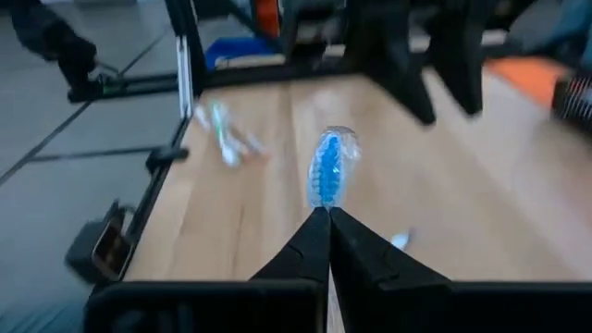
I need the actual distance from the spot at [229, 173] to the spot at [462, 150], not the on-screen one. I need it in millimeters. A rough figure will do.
It comes to 321 millimeters.
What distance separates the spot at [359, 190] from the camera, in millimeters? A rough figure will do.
Around 364 millimeters.
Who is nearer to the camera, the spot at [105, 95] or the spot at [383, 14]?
The spot at [383, 14] is closest.
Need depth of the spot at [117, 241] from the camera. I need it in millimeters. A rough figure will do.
It's about 297 millimeters away.
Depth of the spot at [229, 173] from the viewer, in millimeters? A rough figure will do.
The spot at [229, 173] sits about 410 millimeters away.
